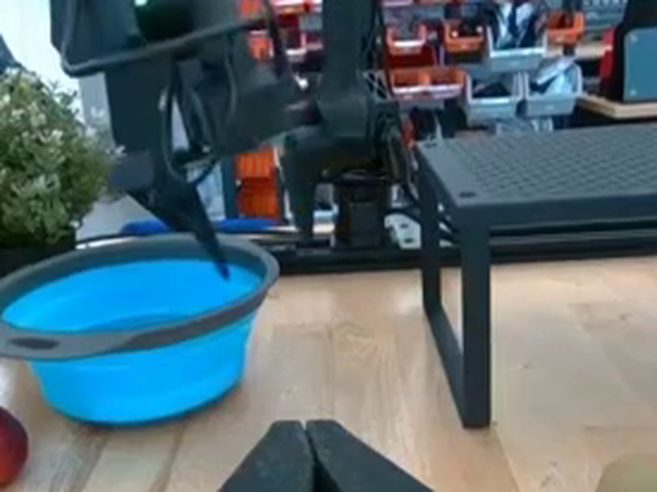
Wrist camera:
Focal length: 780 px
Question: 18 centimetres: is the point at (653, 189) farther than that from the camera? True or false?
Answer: True

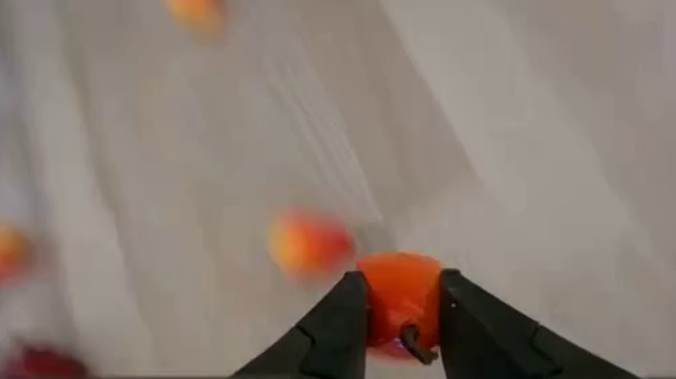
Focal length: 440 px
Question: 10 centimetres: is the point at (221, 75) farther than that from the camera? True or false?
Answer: True

